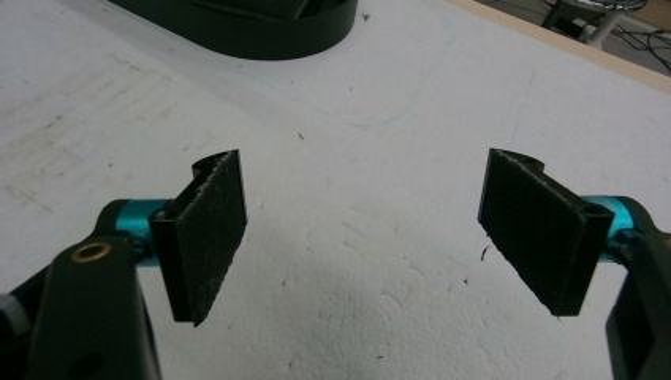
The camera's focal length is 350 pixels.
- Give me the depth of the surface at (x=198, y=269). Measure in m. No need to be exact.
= 0.08
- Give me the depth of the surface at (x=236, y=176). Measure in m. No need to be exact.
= 0.11
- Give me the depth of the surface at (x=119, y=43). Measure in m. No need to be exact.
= 0.23
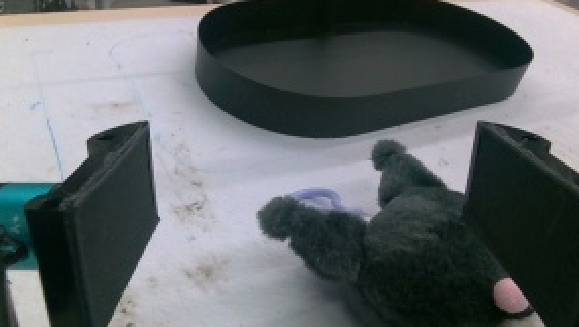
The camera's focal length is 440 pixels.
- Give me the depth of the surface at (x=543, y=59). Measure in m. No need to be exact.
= 0.45
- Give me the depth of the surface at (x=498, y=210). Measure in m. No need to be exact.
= 0.10
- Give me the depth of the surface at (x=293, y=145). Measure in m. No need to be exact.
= 0.27
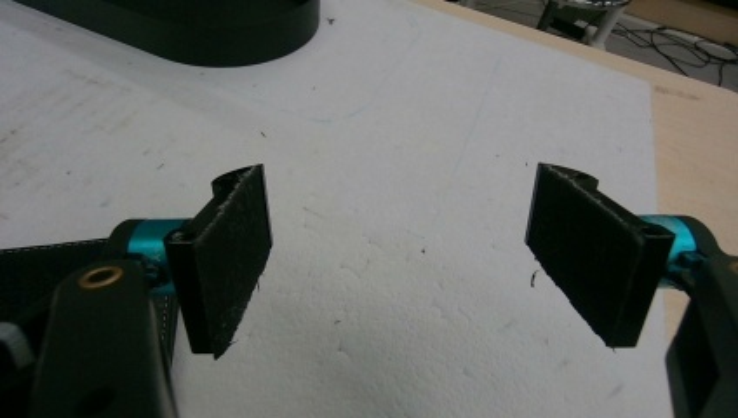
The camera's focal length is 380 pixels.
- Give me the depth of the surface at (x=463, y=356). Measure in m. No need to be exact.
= 0.16
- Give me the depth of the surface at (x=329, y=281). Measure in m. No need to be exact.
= 0.17
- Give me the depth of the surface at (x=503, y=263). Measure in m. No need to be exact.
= 0.19
